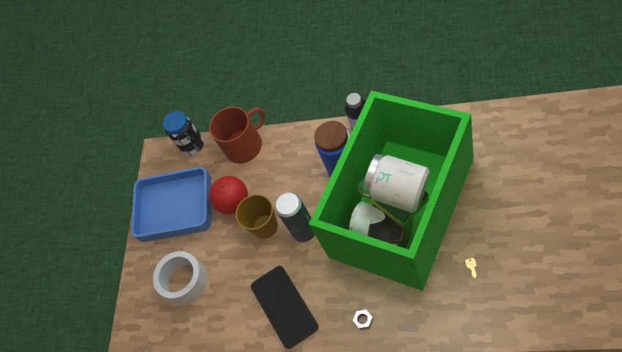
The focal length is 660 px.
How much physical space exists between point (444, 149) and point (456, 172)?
11.9 centimetres

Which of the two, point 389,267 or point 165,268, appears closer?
point 389,267

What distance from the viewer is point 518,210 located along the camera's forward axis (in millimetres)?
1282

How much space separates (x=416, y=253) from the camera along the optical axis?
1114mm

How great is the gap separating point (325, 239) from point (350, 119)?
306 mm

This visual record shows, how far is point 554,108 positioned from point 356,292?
1.842 ft

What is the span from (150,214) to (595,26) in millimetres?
1571

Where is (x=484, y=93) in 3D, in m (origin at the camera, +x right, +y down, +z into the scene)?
(0.564, -0.268, 2.147)

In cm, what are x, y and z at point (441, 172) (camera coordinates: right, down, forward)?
(23.1, -0.6, 117.0)

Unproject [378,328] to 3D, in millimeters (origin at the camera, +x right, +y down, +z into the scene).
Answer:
(127, 286, 1239)

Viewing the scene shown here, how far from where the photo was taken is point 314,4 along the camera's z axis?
251.1 centimetres

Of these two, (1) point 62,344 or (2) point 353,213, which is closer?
(2) point 353,213

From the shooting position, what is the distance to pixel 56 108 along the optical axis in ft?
8.45

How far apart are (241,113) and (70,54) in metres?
1.54

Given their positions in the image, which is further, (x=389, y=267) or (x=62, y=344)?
(x=62, y=344)

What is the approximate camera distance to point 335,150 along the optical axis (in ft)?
4.19

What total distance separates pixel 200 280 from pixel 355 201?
1.157ft

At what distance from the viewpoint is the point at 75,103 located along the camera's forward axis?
8.424 ft

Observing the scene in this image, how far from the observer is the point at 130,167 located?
7.718 ft

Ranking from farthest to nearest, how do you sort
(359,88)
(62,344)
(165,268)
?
1. (359,88)
2. (62,344)
3. (165,268)

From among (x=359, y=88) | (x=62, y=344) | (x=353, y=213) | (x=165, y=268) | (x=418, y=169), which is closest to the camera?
(x=418, y=169)

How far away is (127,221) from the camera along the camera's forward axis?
2246mm

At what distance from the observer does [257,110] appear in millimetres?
1453
